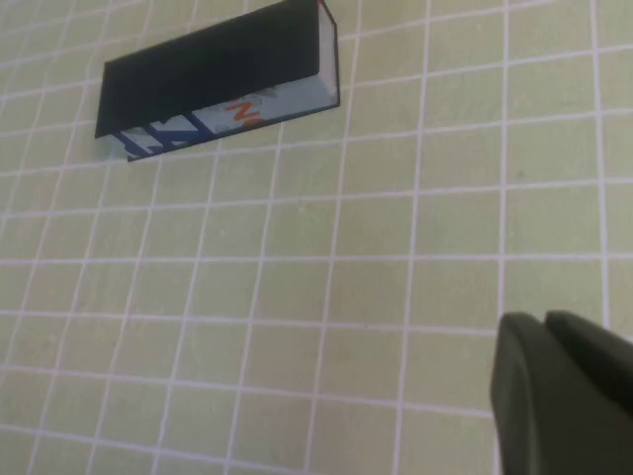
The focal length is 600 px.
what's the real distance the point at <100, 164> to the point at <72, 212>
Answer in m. ~0.041m
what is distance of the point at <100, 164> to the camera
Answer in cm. ~45.7cm
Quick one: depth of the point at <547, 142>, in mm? ~326mm
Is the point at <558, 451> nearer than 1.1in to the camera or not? no
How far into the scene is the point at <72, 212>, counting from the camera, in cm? ~45.0cm
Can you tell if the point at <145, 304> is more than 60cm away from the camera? no
